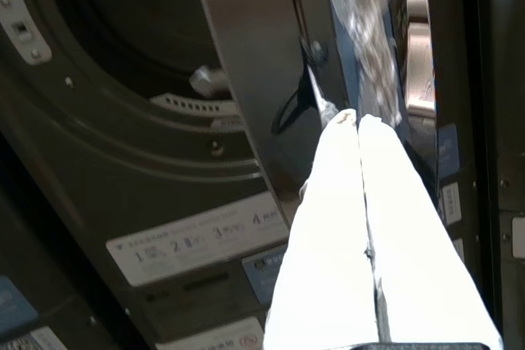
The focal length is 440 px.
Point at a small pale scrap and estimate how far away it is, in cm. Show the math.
Pixel: (205, 80)
Edges: (203, 65), (213, 95)
Span in the image = √((213 - 203)² + (95 - 65)²) = 32 px
Real span ≈ 4.4 cm
Distance from the camera = focal length × real span / span in the image = 440 × 4.4 / 32 = 60.5 cm
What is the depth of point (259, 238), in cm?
70.9
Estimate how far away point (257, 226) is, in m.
0.697
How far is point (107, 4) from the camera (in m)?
0.545
